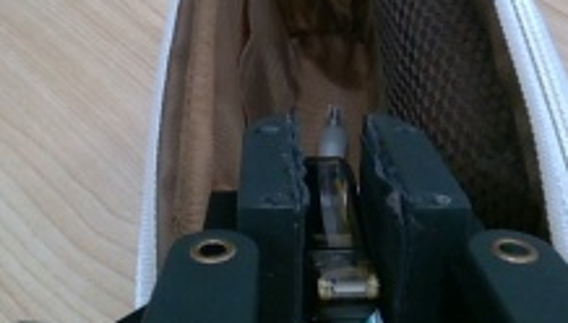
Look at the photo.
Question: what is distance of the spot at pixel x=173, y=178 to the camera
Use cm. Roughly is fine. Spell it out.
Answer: Twelve centimetres

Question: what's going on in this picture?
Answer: a dark gripper is reaching into an open, brown-lined case with white zipper edges on a light wooden surface, with a slim pen-like item between its fingers.

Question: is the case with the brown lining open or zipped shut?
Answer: it's open

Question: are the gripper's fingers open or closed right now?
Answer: they're partly open, with a gap between them.

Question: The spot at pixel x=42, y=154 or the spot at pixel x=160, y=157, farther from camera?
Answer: The spot at pixel x=42, y=154

